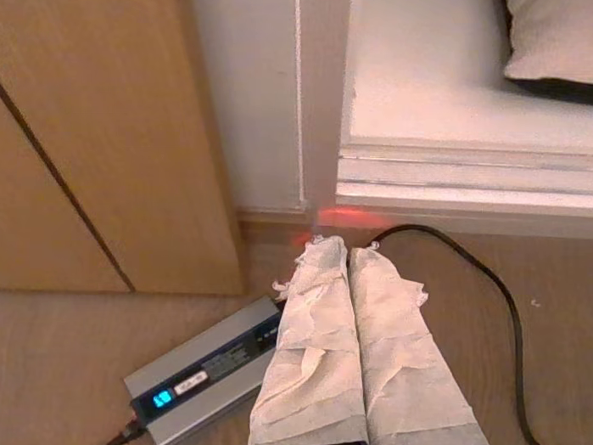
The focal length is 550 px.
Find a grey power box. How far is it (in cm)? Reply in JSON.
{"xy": [188, 387], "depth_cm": 69.1}
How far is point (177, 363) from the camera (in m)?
0.707
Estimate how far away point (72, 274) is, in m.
0.737
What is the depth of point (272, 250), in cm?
83.9
